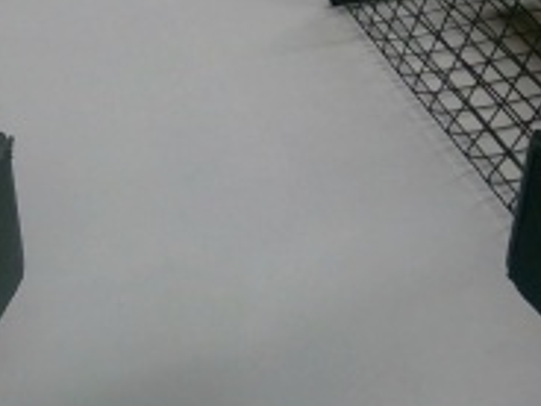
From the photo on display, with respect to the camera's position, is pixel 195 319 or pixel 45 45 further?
pixel 45 45

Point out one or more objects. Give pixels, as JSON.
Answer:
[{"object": "basket", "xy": [486, 54]}]

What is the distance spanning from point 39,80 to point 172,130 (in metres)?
0.062

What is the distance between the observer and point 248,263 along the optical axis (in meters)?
0.204

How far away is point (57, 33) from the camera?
275 mm

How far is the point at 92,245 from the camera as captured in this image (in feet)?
0.662

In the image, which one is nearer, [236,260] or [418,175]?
[236,260]

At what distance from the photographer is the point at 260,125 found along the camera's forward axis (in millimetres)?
248

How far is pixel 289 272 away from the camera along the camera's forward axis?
20.3 centimetres

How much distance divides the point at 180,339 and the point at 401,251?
0.078 m

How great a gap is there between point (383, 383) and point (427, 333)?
0.074 ft

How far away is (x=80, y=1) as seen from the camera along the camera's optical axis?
29.3cm

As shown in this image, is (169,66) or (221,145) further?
(169,66)

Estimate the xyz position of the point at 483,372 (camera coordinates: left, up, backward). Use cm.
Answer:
(-6.0, -4.8, -18.7)

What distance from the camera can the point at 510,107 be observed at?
10.56 inches

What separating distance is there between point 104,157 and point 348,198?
0.088 meters

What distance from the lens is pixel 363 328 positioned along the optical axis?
19.3 cm

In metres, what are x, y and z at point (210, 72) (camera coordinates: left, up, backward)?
(0.026, 0.055, -0.266)
